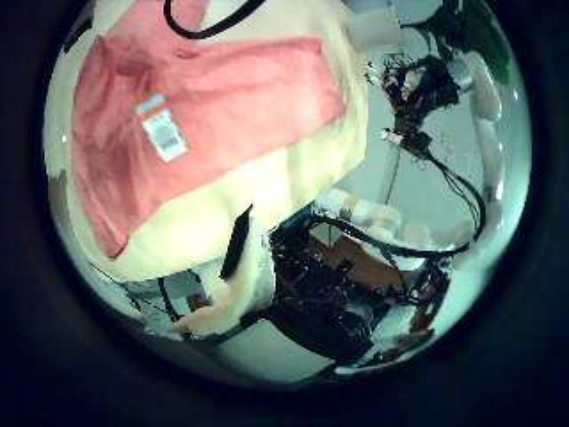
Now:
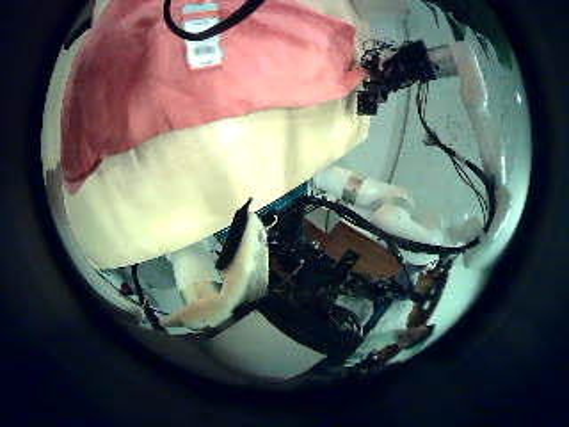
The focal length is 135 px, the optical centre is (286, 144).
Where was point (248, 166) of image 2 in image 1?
[264, 196]
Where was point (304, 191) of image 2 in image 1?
[308, 210]
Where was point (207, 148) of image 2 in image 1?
[235, 186]
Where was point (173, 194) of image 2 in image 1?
[208, 220]
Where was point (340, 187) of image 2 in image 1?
[338, 207]
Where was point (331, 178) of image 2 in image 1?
[331, 200]
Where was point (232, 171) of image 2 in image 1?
[252, 201]
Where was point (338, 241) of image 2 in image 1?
[339, 253]
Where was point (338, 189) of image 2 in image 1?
[337, 209]
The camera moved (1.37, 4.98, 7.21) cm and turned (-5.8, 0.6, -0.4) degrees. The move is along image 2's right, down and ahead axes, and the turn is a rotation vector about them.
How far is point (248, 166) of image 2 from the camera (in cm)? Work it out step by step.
Same point in image 1: (264, 196)
Lens distortion: small
With the camera's turn undone = (264, 196) rotated by (5.8, -0.6, 0.4) degrees = (263, 181)
Parallax in x = 263 - 248 = 15 px
Pixels from centre = 263 - 286 = -23 px
Depth = (focal length × move right - pixels from centre × move ahead) / parallax = (135 × 1.37 - (-23) × 7.21) / 15 = (184.95 - (-165.83)) / 15 = 350.78 / 15 = 23.4 cm
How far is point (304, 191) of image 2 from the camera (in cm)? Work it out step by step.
Same point in image 1: (308, 210)
Lens distortion: small
With the camera's turn undone = (308, 210) rotated by (5.8, -0.6, 0.4) degrees = (305, 194)
Parallax in y = 194 - 191 = 3 px, too small to triangulate
Depth ≈ 45.3 cm
